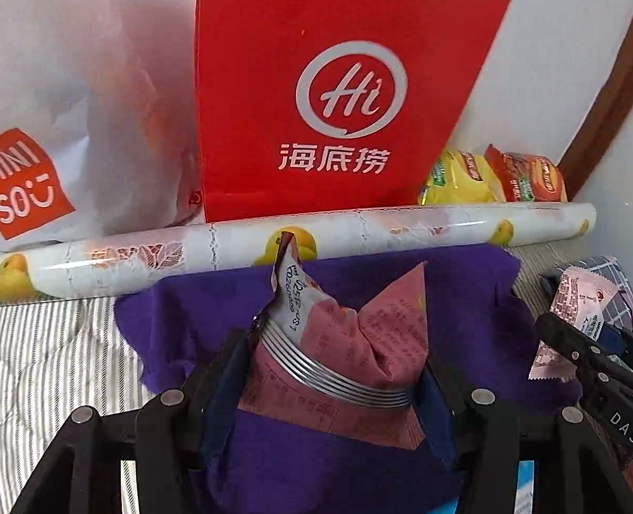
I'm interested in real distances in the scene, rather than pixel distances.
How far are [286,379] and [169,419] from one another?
0.127 feet

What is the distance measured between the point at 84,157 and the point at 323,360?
0.20 metres

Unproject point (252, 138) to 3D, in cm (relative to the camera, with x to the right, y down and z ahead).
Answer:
(-5.0, -9.1, 23.4)

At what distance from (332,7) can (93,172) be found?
0.19 metres

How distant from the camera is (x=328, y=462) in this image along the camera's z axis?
197mm

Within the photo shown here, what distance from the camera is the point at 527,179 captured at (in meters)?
0.43

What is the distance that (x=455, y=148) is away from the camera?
1.476 ft

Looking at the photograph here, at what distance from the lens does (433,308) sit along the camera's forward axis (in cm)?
29.3

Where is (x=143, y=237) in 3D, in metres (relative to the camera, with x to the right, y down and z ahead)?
(-0.133, -0.014, 0.223)

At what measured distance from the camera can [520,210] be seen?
339 mm

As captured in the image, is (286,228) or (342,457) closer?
(342,457)

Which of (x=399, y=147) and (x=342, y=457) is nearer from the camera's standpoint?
(x=342, y=457)

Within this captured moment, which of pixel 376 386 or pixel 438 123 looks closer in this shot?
pixel 376 386

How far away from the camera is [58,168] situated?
0.16 meters

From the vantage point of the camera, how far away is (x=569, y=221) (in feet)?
1.25

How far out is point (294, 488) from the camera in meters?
0.18

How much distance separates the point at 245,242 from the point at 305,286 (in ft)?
0.51
